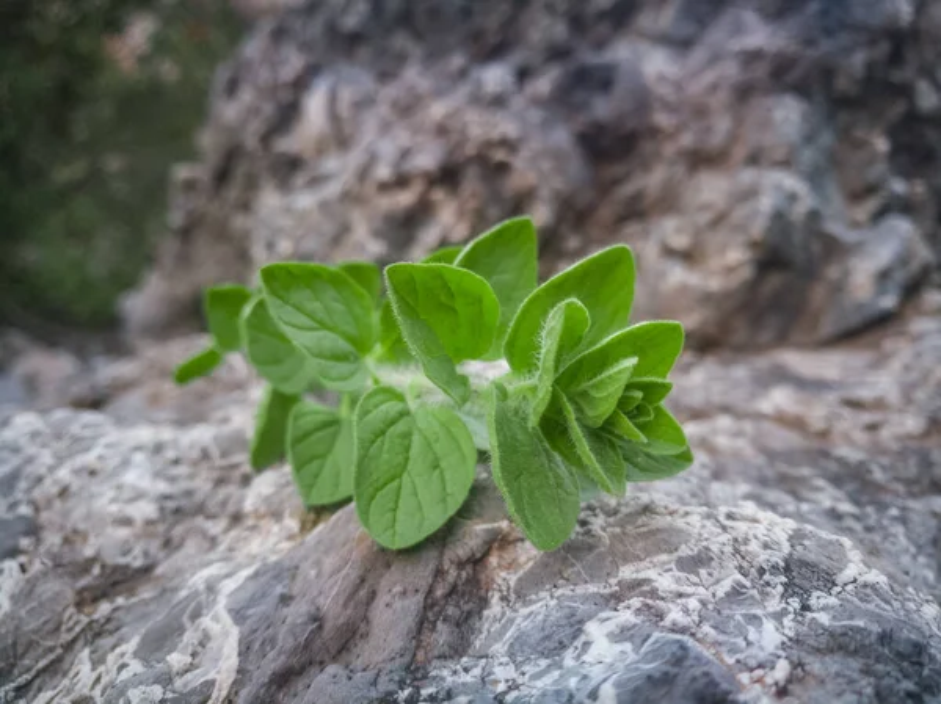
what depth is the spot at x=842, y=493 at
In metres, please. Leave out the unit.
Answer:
0.186
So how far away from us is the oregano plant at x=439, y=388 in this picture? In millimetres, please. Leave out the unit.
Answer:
150
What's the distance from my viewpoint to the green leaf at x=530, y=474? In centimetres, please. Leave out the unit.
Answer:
14.6
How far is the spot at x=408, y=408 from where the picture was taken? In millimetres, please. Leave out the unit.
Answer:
155
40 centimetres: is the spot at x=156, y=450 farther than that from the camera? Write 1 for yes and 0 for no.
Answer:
0
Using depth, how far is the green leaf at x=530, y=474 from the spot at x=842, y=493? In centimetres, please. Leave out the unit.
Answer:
6.6
